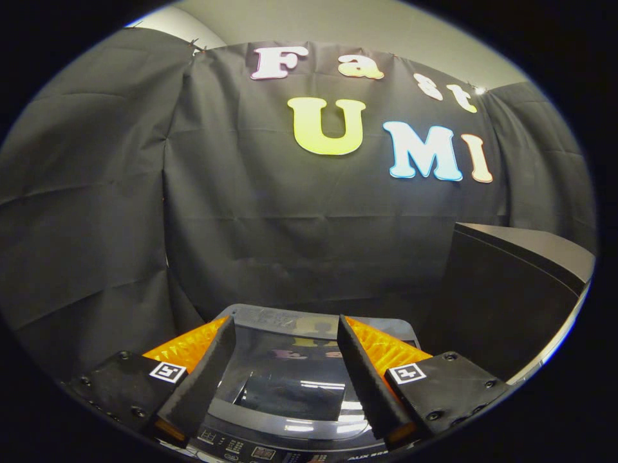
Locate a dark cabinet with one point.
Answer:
(512, 290)

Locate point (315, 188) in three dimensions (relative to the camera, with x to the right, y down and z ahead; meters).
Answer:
(0.028, -0.193, 0.800)

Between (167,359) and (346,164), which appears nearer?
(167,359)

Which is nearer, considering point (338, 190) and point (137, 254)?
point (137, 254)

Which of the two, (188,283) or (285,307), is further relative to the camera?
(285,307)

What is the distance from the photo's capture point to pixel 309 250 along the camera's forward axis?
821 millimetres

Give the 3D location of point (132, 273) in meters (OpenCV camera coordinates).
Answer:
(-0.556, 0.148, 0.484)

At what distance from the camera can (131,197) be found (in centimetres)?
49.1

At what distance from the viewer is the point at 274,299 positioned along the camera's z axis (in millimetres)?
803

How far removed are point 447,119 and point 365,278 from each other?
39.30 inches

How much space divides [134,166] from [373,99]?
1.007 m

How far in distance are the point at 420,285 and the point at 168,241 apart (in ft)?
3.554

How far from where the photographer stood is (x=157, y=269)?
1.912 feet

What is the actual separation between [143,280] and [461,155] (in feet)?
4.674

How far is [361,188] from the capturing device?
80.9 centimetres

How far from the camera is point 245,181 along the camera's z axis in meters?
0.745

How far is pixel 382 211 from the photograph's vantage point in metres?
0.818

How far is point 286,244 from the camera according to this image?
80.4 cm
